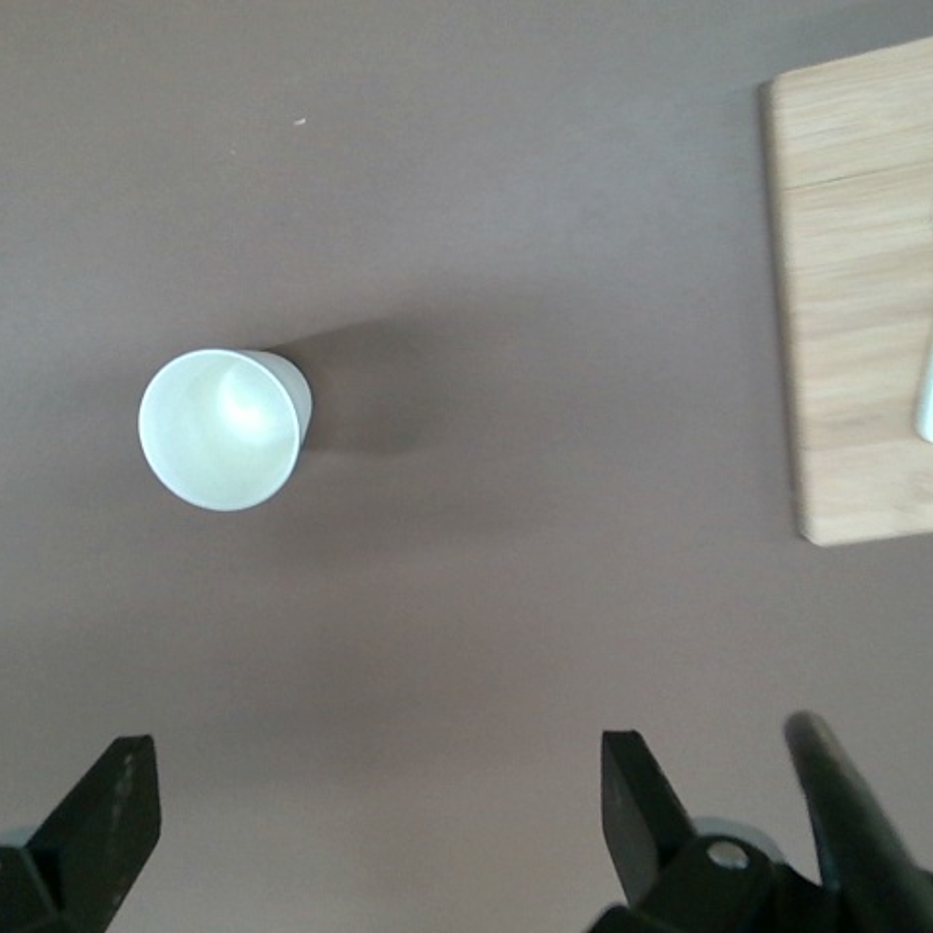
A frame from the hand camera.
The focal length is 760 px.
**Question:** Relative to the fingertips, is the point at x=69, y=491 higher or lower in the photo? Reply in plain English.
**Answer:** In the photo, the point at x=69, y=491 appears higher than the fingertips.

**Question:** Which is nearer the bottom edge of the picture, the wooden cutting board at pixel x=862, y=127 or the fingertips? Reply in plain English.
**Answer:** The fingertips are closer to the bottom edge than the wooden cutting board at pixel x=862, y=127.

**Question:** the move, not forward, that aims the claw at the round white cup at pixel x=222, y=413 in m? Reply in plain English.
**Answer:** Move 0.101 m left and 0.061 m up.

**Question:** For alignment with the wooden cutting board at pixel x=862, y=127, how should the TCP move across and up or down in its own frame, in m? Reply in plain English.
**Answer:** Move the gripper 0.214 m right and 0.196 m up.

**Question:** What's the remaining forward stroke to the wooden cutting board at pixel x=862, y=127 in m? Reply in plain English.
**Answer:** Approximately 0.205 m.

